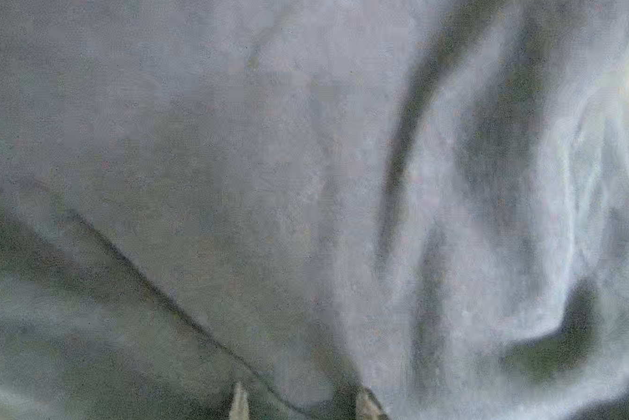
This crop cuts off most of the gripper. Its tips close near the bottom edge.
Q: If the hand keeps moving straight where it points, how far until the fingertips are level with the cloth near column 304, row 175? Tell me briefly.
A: Estimated 32 millimetres.
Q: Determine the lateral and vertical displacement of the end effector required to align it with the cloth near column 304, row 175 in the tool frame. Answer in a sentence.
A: Go 1 millimetre to the right and 57 millimetres up.
